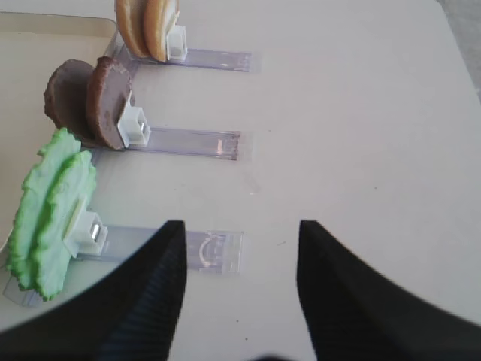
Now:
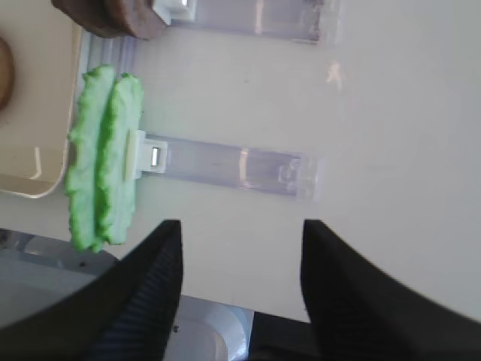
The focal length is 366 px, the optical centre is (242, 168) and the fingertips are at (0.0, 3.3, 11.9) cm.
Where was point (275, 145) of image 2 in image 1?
[204, 227]
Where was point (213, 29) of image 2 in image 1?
[160, 152]
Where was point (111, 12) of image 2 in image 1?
[87, 113]
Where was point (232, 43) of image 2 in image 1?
[174, 160]
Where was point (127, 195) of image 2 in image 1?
[61, 263]
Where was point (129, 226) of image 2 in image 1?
[59, 291]
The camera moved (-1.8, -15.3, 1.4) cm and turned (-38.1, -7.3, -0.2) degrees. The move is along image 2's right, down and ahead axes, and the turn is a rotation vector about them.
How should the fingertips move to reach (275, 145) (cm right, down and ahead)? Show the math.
In image 1: (204, 227)
Lens distortion: small
Corrected for the turn = (204, 227) rotated by (38.1, 7.3, 0.2) degrees = (251, -34)
Parallax in y = -34 - 145 = -179 px
Pixels from centre = -34 - 168 = -202 px
Depth = (focal length · move down - pixels from centre · move ahead) / parallax = (366 · (-15.3) - (-202) · 1.4) / (-179) = (-5599.8 - (-282.8)) / (-179) = -5317 / (-179) = 29.7 cm
Right of the camera = (x - centre x) · depth / focal length = (275 - 242) · 29.7 / 366 = 2.7 cm
Down from the camera = (y - centre y) · depth / focal length = (145 - 168) · 29.7 / 366 = -1.9 cm
From the fingertips = (right, down, depth) - fingertips = (2.7, -1.9, 29.7) - (0.0, 3.3, 11.9) = (2.7, -5.2, 17.8) cm
Would closing now pinch that exact spot? no
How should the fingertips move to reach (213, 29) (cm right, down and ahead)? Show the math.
In image 1: (160, 152)
Lens distortion: small
Corrected for the turn = (160, 152) rotated by (38.1, 7.3, 0.2) degrees = (193, -142)
Parallax in y = -142 - 29 = -171 px
Pixels from centre = -142 - 168 = -310 px
Depth = (focal length · move down - pixels from centre · move ahead) / parallax = (366 · (-15.3) - (-310) · 1.4) / (-171) = (-5599.8 - (-434)) / (-171) = -5165.8 / (-171) = 30.2 cm
Right of the camera = (x - centre x) · depth / focal length = (213 - 242) · 30.2 / 366 = -2.4 cm
Down from the camera = (y - centre y) · depth / focal length = (29 - 168) · 30.2 / 366 = -11.5 cm
From the fingertips = (right, down, depth) - fingertips = (-2.4, -11.5, 30.2) - (0.0, 3.3, 11.9) = (-2.4, -14.8, 18.3) cm
Would closing now pinch that exact spot? no
